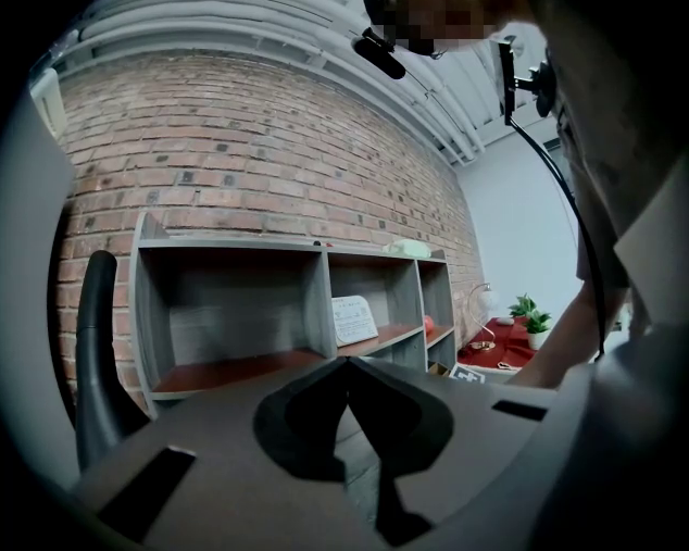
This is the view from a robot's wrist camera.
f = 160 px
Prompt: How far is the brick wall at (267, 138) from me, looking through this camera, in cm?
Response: 42.1

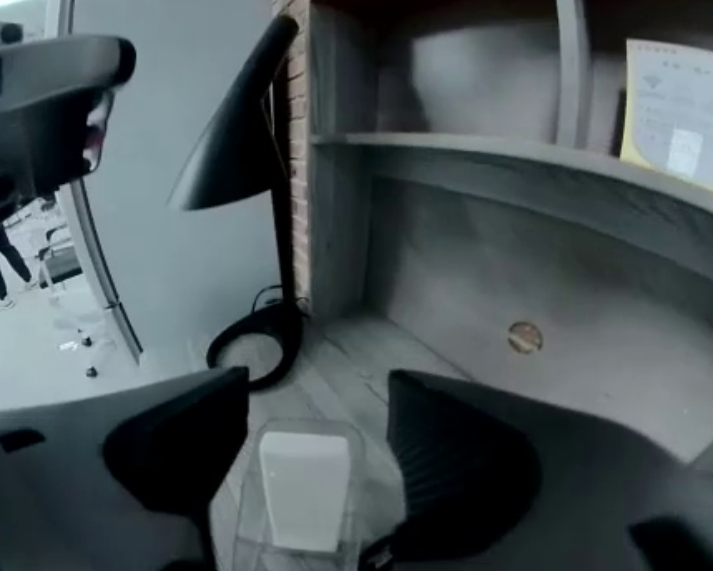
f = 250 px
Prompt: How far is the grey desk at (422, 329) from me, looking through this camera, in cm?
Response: 46.2

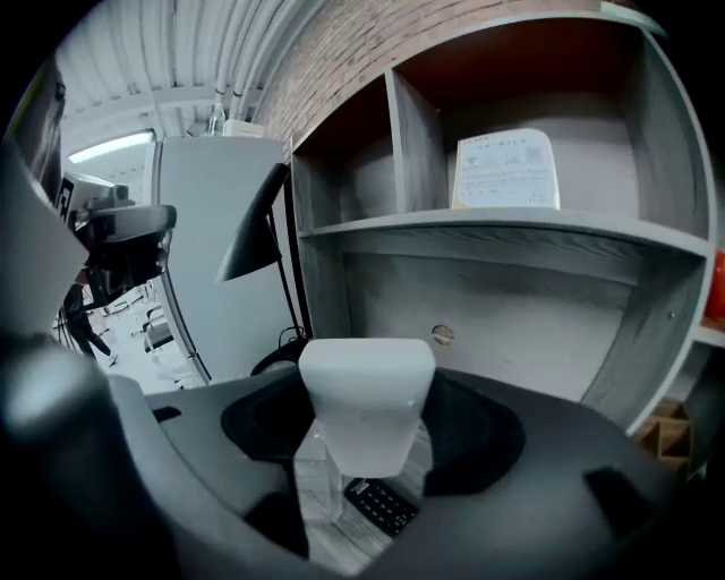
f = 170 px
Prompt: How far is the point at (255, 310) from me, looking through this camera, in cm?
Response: 64.6

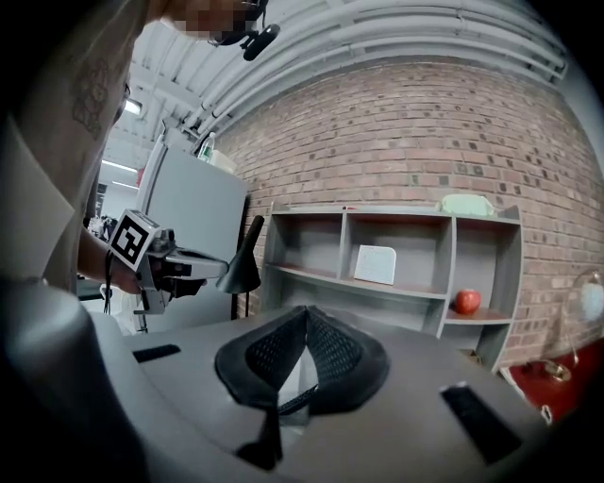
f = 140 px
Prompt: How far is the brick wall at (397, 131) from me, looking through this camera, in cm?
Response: 48.2

